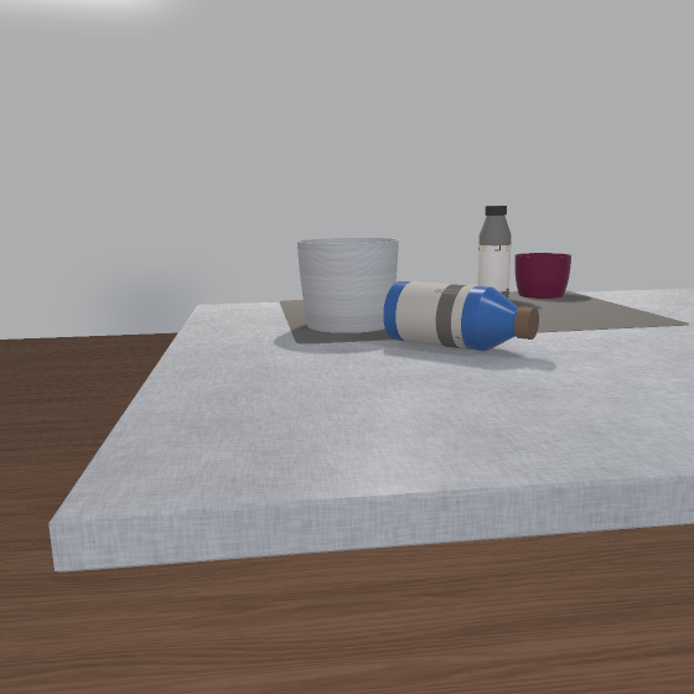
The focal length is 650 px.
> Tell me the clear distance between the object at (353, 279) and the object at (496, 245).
approximately 20 centimeters
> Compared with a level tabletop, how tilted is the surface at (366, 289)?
approximately 85°
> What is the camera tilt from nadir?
approximately 77°
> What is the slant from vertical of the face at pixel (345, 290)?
approximately 5°
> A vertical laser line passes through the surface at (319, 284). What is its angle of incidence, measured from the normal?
approximately 85°
